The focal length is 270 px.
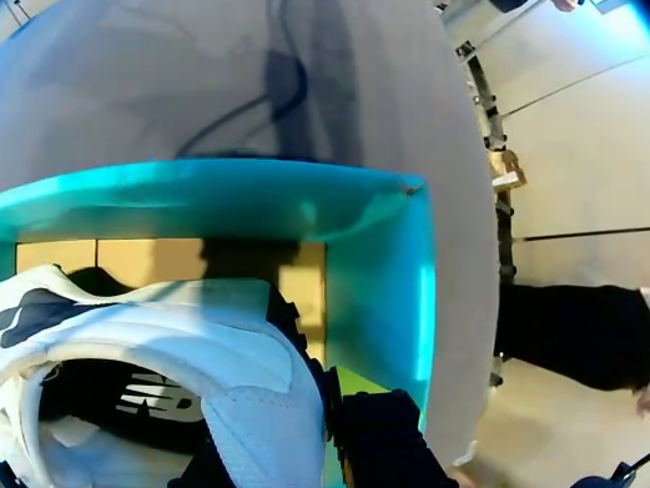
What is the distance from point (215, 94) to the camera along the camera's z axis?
221 mm

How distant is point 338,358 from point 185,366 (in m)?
0.138

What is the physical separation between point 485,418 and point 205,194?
70.57 inches

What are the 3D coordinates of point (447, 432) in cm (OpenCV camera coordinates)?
(16.8, 24.5, 25.7)

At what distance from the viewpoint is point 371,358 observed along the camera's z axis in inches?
5.20

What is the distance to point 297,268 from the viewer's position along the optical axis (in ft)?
0.724

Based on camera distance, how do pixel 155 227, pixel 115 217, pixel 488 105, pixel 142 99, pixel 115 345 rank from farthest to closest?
1. pixel 488 105
2. pixel 142 99
3. pixel 155 227
4. pixel 115 217
5. pixel 115 345

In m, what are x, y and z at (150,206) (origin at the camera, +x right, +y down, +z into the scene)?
(-0.081, -0.019, 0.103)

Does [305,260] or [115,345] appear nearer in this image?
[115,345]

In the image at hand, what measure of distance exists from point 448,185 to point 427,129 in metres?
0.073

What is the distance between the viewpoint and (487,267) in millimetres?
289

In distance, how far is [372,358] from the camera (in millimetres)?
131

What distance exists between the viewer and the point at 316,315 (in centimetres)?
22.0

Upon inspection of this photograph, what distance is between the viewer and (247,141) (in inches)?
8.88

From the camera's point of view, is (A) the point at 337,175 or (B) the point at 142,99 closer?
(A) the point at 337,175

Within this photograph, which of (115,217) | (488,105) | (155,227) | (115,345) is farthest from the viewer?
(488,105)

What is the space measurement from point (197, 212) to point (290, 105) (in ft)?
0.568

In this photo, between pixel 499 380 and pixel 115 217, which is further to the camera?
pixel 499 380

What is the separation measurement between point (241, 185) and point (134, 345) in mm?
70

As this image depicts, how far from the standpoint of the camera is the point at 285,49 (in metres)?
0.246

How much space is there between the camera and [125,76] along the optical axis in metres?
0.194

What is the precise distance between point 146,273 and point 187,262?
4.0 centimetres

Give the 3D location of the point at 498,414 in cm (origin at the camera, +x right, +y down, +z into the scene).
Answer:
(103.5, 96.1, 104.6)
